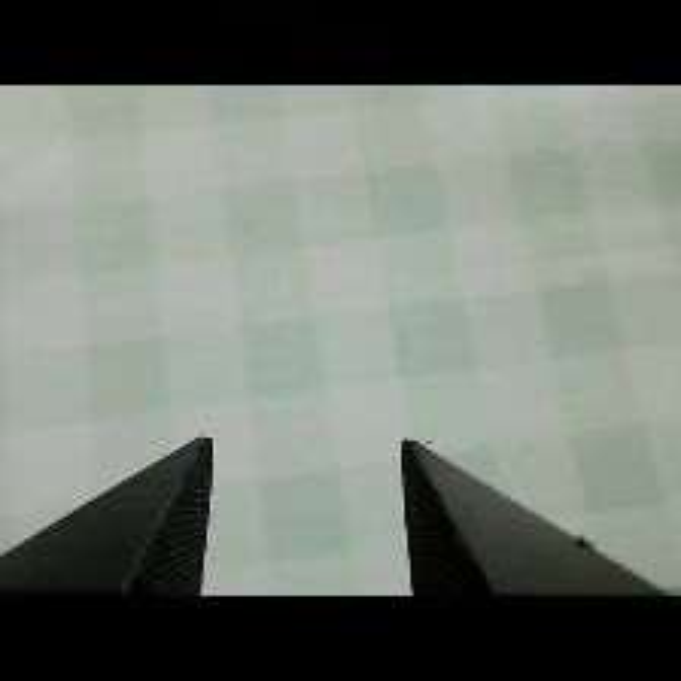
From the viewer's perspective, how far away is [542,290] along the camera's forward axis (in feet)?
1.227

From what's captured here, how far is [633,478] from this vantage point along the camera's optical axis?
0.353m

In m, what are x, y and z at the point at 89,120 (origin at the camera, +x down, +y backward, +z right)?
(-0.124, -0.388, -0.121)

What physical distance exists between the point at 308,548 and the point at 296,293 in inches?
4.92

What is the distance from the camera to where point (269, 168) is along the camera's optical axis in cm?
38.5

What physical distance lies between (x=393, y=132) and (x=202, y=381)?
168 mm

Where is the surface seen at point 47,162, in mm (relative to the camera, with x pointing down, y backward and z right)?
(-99, -382, -141)

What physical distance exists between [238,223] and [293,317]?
0.058 meters

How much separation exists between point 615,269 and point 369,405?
148mm

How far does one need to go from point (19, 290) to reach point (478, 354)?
23.2 cm

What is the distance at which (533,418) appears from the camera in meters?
0.358

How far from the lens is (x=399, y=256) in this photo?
0.375 metres

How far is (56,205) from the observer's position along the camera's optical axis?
376 millimetres

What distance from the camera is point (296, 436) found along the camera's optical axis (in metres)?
0.352

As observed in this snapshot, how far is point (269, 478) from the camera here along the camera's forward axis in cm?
34.7

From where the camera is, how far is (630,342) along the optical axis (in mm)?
369

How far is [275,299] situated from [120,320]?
78 millimetres

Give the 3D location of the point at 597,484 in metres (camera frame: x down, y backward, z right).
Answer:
(0.064, -0.352, 0.135)
